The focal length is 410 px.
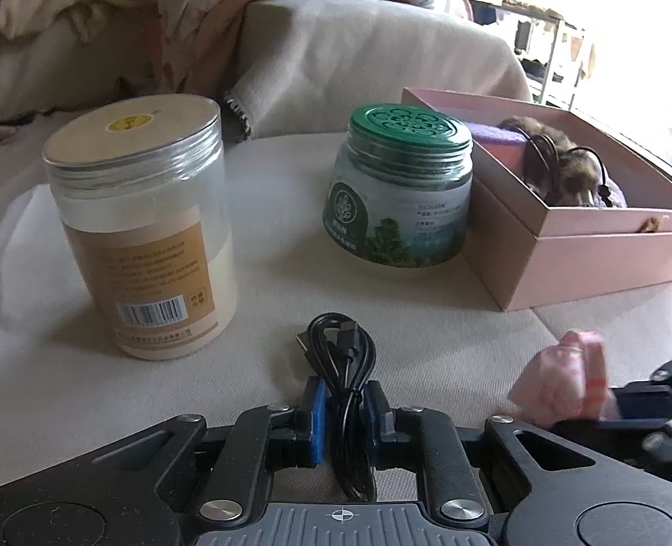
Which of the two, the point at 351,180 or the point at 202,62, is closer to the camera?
the point at 351,180

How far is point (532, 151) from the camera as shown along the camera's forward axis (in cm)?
25.4

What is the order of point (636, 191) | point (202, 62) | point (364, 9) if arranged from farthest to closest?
point (202, 62), point (364, 9), point (636, 191)

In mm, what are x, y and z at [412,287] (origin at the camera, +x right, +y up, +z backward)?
(43, -8, -228)

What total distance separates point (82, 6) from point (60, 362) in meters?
0.828

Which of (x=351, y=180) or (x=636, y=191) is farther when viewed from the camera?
(x=636, y=191)

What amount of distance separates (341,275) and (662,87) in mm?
2449

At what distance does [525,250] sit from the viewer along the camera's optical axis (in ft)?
0.646

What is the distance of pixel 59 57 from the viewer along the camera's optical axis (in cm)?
63.1

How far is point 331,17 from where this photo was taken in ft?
1.020

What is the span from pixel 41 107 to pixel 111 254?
85.2 cm

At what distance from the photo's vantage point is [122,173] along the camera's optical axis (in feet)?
0.391

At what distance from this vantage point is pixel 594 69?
173.9 centimetres

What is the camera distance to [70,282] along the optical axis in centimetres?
21.1

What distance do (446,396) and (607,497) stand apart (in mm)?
123

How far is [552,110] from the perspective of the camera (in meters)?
0.357

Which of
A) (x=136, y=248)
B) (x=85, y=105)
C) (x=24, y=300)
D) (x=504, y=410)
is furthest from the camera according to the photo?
(x=85, y=105)

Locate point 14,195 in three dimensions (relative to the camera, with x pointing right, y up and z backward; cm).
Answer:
(-42.2, 10.8, -40.8)

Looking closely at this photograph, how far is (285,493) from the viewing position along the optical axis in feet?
0.428

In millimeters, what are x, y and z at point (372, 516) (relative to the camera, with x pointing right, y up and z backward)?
(6, -40, -59)

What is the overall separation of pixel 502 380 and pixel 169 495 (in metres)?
0.163

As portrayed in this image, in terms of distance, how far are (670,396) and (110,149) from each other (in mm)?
229

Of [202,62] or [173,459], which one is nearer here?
[173,459]
